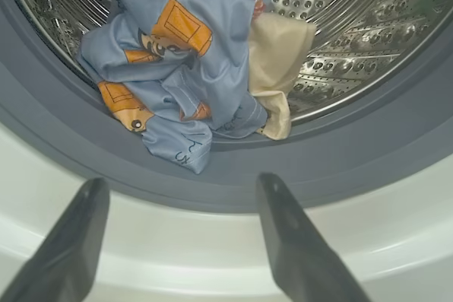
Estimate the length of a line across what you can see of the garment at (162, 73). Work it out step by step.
Physical size ≈ 10.6 cm
Opposite edges: (85, 70), (247, 78)
Size in the image = sqrt((247 - 85)^2 + (78 - 70)^2) = 162 px
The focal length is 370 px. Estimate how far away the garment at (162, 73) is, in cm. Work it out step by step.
Depth = focal length * physical size / size in the image = 370 * 10.6 / 162 = 24.2 cm
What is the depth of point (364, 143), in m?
0.233
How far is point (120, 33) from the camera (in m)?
0.238
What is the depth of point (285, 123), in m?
0.270
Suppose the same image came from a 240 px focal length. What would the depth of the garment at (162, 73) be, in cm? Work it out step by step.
Depth = focal length * physical size / size in the image = 240 * 10.6 / 162 = 15.7 cm
